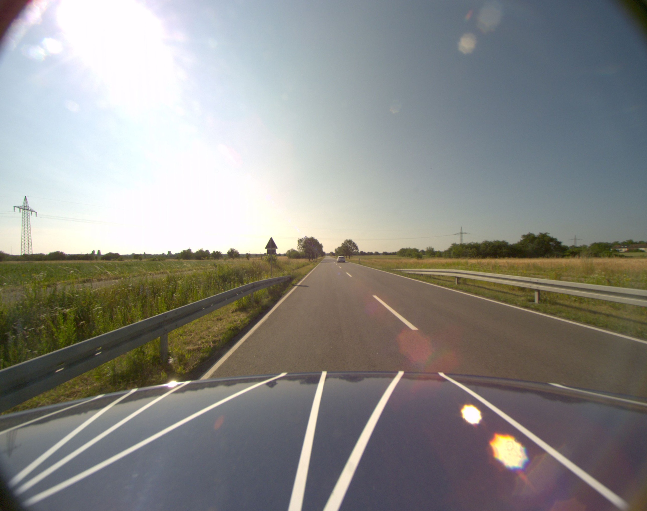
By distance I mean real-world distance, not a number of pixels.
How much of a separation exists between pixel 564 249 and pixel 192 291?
3878 inches

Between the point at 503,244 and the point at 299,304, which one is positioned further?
the point at 503,244

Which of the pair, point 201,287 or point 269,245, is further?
point 269,245

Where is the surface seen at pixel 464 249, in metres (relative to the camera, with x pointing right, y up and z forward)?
(38.31, 2.37, 62.38)

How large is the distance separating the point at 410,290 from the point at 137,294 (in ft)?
32.5

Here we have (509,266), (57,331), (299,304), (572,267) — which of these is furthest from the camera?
(509,266)

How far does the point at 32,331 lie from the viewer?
4.04 m

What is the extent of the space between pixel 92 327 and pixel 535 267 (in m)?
21.5

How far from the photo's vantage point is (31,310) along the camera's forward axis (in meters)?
4.27

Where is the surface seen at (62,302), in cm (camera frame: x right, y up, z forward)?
(-522, -87, 453)

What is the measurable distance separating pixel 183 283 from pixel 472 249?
68.9 m

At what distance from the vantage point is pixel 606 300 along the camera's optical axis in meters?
4.75

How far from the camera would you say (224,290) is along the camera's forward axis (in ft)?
32.5

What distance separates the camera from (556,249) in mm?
70771

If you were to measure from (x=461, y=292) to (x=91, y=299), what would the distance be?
11.6 metres

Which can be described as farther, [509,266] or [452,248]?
[452,248]

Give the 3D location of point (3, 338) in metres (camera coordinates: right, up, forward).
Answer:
(-4.99, -1.24, 3.53)

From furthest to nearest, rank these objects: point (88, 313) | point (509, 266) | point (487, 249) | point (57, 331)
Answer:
point (487, 249) > point (509, 266) > point (88, 313) > point (57, 331)

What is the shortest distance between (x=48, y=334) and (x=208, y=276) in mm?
6258

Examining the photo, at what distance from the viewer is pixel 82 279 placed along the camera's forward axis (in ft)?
33.6

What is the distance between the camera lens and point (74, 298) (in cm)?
517

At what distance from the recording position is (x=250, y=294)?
23.1 ft

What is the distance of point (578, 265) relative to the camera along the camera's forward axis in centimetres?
1268
